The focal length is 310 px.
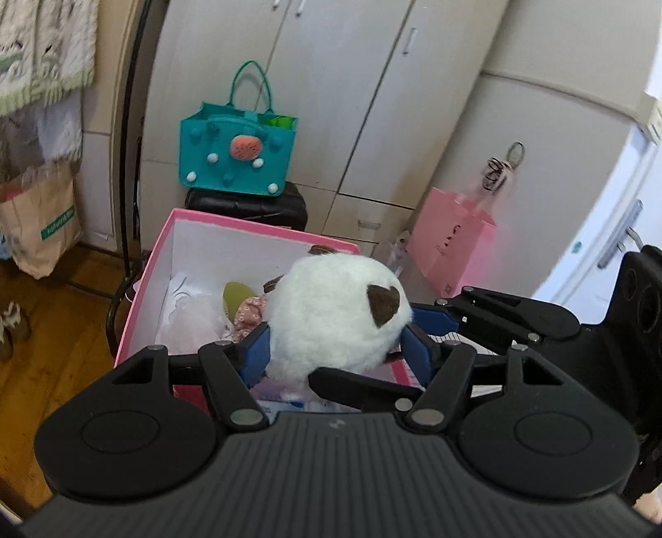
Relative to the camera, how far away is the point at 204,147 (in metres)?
0.70

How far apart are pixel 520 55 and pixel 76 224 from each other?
1.70 m

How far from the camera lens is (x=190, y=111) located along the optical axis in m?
0.79

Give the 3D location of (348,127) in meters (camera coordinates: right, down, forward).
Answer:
(0.045, -0.423, 0.958)

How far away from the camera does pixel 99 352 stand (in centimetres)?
77.6

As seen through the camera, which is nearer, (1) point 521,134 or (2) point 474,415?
(2) point 474,415

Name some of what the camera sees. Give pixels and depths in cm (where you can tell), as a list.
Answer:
- open pink box [174,248]
- white plush toy [331,315]: 14.1 cm

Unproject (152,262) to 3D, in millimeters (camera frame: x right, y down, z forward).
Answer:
(-146, 5, 217)

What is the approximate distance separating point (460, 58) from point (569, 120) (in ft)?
1.55

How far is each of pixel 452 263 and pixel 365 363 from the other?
2.588 feet

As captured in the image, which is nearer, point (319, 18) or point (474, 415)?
point (474, 415)

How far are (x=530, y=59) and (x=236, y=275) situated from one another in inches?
41.77

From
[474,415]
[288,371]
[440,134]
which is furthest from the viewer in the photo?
[440,134]

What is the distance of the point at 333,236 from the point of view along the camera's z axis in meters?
1.24

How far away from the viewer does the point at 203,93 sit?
771 millimetres

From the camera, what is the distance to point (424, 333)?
0.13m

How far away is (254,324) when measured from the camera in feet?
0.94

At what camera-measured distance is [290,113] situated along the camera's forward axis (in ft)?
2.90
